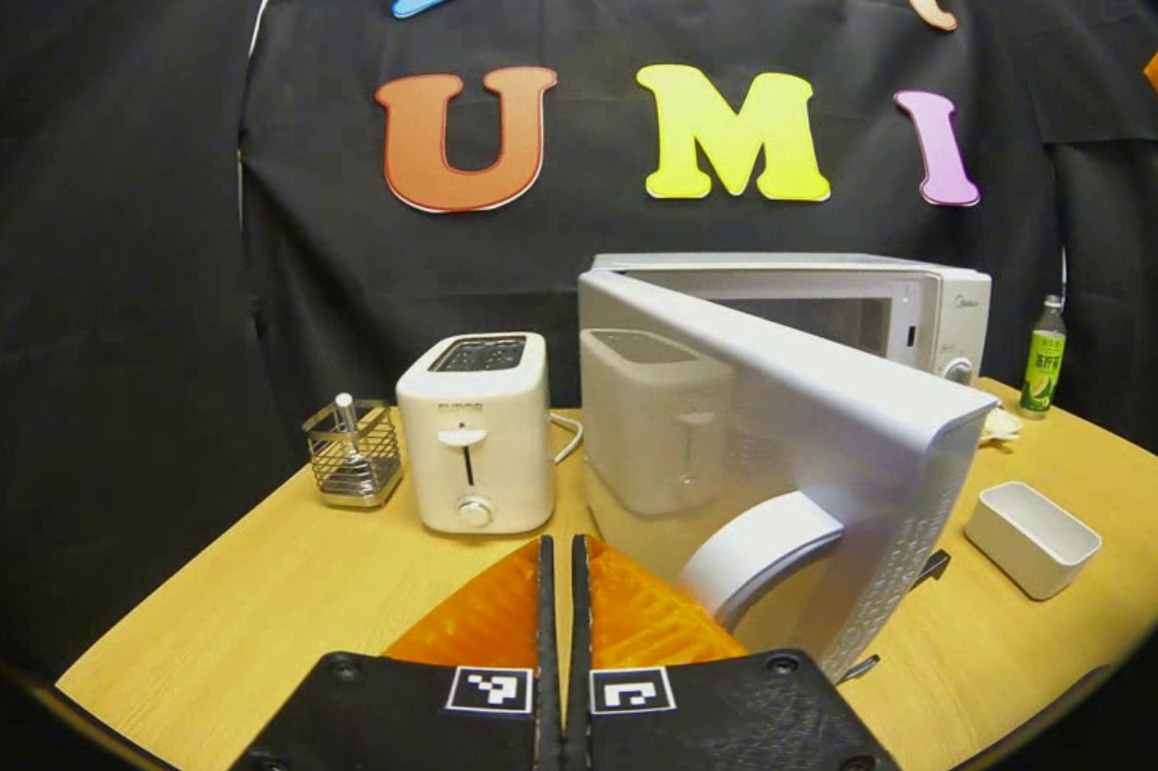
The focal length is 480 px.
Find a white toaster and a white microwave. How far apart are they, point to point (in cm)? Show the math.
White toaster: pixel (471, 392), depth ≈ 34.5 cm
White microwave: pixel (891, 305), depth ≈ 37.6 cm
Offset in the image plane ≈ 37.8 cm
Depth offset = 37.6 - 34.5 = 3.1 cm
Distance = √(offset in the image plane² + depth offset²) = √(37.8² + 3.1²) = 37.9 cm
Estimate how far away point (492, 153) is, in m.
0.70
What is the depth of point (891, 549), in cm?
8.9
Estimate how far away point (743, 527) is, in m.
0.12
